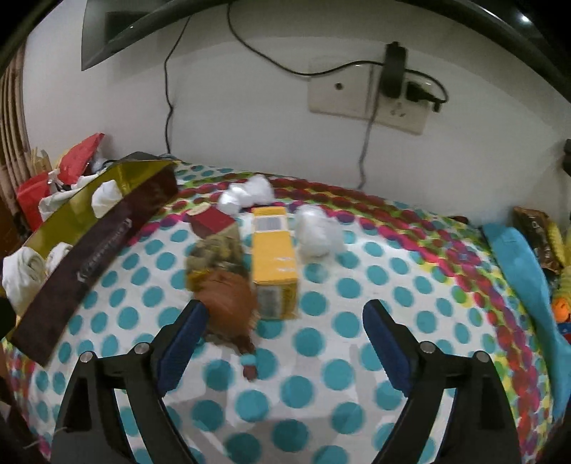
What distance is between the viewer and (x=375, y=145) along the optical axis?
0.281 m

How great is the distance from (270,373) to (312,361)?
0.104 feet

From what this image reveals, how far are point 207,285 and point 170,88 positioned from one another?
1.364 ft

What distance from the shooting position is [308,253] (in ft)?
0.674

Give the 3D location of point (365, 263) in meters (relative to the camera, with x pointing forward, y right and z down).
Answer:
(0.217, 0.083, 0.022)

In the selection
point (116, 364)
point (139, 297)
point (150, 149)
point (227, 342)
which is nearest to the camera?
point (116, 364)

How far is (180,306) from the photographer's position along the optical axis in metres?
0.172

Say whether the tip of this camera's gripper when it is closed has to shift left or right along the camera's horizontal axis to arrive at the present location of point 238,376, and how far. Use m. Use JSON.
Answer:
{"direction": "left", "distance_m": 0.034}

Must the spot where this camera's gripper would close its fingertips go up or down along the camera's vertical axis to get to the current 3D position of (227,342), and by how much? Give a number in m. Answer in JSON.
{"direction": "down", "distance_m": 0.040}

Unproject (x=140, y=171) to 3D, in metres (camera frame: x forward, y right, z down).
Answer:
(0.311, -0.254, -0.125)

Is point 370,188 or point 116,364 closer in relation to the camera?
point 116,364

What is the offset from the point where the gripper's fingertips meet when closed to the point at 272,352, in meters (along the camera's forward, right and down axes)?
(0.018, -0.011, 0.045)

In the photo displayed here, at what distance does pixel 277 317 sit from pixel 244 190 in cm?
16.4

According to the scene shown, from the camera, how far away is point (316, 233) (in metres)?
0.194

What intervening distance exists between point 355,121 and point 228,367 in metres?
0.325

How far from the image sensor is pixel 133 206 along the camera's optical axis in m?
0.224

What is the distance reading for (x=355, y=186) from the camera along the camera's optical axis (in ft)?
1.100

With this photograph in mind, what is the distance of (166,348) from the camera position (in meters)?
0.068

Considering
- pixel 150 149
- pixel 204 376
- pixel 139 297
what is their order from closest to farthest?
pixel 204 376, pixel 139 297, pixel 150 149

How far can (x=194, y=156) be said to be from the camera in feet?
1.312

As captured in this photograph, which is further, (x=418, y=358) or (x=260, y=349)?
(x=260, y=349)

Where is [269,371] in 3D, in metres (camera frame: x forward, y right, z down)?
(0.136, -0.011, 0.091)

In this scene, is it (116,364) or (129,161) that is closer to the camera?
(116,364)

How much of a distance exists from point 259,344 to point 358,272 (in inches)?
4.63

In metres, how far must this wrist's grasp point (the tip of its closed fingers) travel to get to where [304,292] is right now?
0.063

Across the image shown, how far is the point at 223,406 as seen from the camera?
11.3cm

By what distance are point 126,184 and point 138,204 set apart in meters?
0.164
